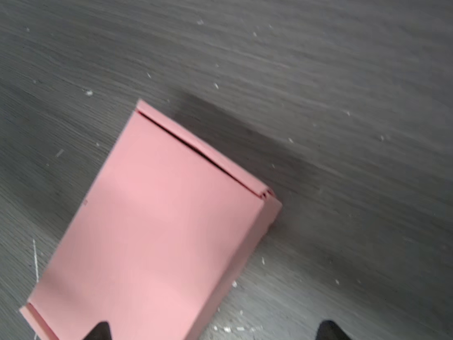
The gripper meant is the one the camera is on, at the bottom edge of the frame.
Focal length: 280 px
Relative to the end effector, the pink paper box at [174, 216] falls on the left.
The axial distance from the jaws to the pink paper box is 7.2 cm.
